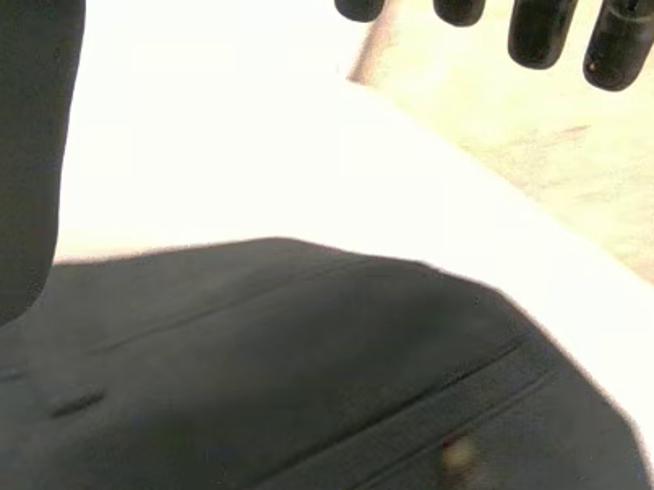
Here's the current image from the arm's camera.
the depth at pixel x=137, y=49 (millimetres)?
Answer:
726 millimetres
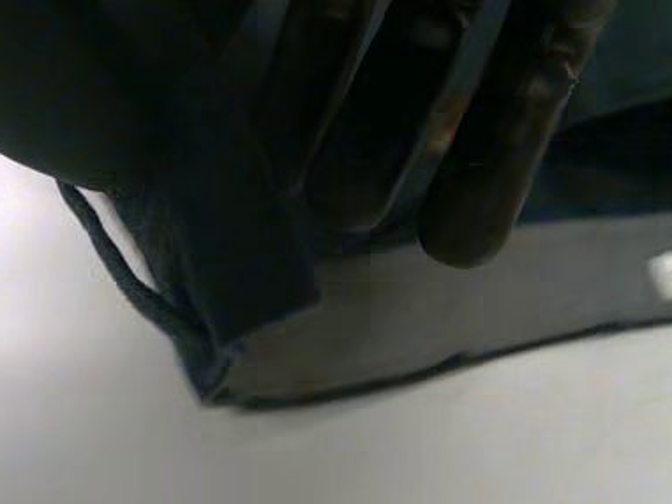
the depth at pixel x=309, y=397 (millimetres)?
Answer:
245 millimetres
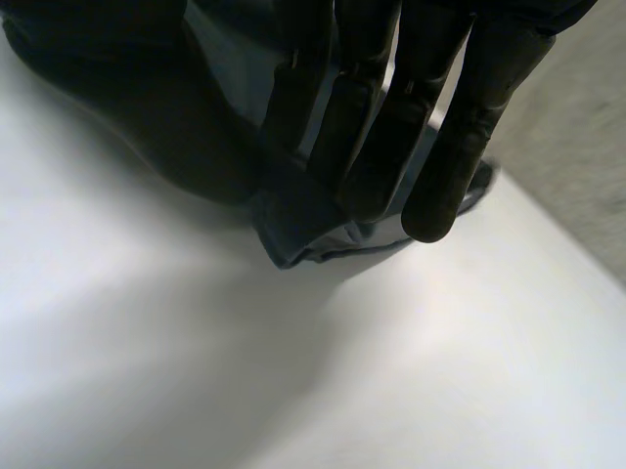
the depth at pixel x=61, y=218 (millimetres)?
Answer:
170 millimetres
